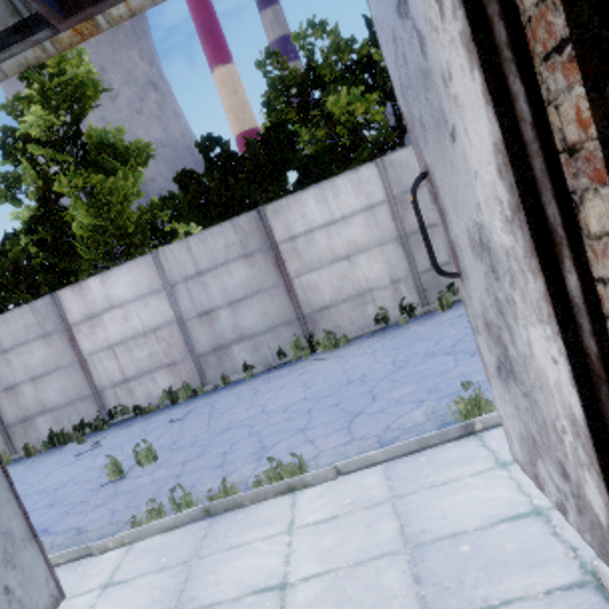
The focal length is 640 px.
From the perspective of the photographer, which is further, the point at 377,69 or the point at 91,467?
the point at 377,69

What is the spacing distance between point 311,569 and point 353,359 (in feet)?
27.5

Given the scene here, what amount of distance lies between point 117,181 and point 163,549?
1218cm

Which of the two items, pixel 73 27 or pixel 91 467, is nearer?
pixel 73 27

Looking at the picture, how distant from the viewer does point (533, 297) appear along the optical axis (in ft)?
5.79

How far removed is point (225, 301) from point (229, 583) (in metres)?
11.3

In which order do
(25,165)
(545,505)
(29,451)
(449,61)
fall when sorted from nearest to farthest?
1. (449,61)
2. (545,505)
3. (29,451)
4. (25,165)

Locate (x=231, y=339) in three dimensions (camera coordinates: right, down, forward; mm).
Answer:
(-1892, 961, 16221)

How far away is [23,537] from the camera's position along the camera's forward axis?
9.30ft

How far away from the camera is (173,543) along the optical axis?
6492mm

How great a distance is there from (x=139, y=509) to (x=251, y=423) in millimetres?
3041

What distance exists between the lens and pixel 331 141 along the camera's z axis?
69.3 ft

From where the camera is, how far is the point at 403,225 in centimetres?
1580

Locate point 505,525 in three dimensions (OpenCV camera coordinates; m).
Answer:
(1.47, 1.64, 4.68)

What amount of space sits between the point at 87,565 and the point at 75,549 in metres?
0.36

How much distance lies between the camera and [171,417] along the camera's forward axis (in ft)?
45.7

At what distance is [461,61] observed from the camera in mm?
1731

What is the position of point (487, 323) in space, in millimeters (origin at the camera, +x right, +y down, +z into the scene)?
(663, 87, 2444)

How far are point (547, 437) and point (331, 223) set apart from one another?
1383cm

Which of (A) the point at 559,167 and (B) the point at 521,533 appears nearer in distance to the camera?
(A) the point at 559,167

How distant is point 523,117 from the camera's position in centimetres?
155

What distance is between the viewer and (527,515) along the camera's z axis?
15.5 ft

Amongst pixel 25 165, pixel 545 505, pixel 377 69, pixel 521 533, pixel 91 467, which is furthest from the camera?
pixel 377 69
